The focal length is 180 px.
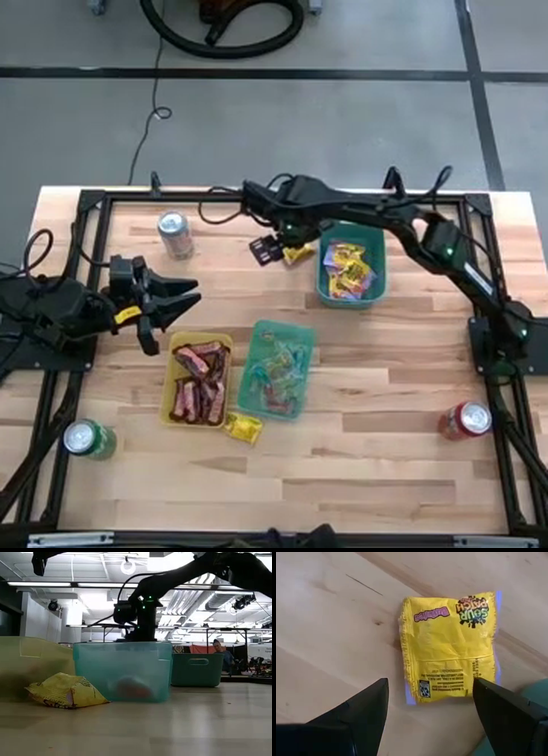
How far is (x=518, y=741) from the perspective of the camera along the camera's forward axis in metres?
0.065

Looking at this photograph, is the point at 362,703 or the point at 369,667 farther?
the point at 369,667

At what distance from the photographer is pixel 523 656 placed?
144mm

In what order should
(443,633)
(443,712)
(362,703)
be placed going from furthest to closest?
(443,712), (443,633), (362,703)

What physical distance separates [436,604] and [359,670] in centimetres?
7.6

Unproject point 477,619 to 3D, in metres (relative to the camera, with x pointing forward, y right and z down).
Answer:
(0.124, 0.045, -0.023)

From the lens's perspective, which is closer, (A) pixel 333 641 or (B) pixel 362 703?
(B) pixel 362 703

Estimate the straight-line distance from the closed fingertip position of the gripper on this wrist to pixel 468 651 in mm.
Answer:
37

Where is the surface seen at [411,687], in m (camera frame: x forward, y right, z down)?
(0.135, -0.001, 0.024)

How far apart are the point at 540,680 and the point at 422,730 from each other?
10.5cm

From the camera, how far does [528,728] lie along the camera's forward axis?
6.0cm

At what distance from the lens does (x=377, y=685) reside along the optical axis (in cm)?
9.1

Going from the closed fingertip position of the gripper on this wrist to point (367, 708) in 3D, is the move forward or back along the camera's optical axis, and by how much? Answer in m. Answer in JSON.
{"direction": "back", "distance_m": 0.039}

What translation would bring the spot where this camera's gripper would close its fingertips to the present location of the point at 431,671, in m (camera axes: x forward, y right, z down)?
(0.020, 0.001, -0.006)

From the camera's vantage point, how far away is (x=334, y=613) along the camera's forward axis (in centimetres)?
13.4

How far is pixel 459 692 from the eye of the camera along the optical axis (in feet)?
0.422

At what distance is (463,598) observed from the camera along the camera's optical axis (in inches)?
5.04

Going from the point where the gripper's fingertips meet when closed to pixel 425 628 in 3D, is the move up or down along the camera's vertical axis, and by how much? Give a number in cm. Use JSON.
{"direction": "up", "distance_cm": 3.6}

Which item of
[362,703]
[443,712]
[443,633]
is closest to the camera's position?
[362,703]

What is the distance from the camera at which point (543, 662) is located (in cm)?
14.6

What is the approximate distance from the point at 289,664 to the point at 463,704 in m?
0.140

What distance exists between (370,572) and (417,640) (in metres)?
0.058

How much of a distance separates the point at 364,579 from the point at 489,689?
0.354 ft

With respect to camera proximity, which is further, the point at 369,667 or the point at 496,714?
the point at 369,667

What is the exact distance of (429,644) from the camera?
127 millimetres

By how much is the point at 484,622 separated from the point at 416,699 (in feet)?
0.240

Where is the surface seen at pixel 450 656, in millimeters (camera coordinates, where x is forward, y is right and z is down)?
(126, 26, 2)
